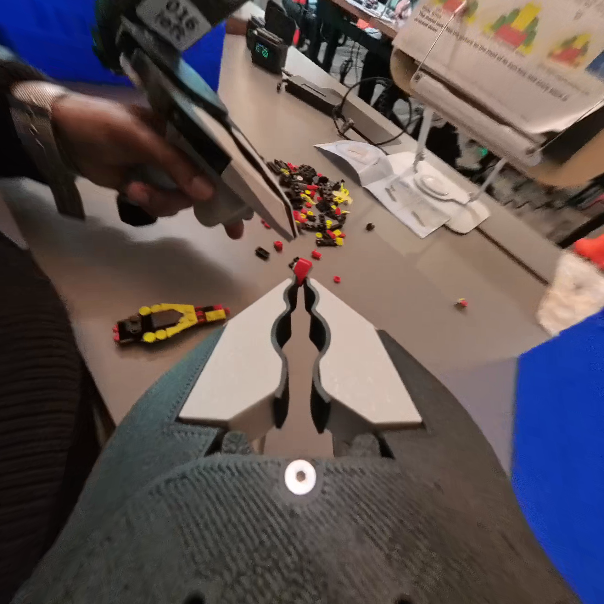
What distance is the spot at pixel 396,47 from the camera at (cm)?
approx. 38.7 centimetres

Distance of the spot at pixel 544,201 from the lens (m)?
approx. 2.759 metres

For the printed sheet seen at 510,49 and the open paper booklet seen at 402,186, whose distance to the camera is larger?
the open paper booklet

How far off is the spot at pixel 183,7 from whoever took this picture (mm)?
approx. 162 millimetres

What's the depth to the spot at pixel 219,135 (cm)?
approx. 16.4 centimetres

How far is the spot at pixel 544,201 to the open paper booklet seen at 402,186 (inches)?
approx. 136.7 inches

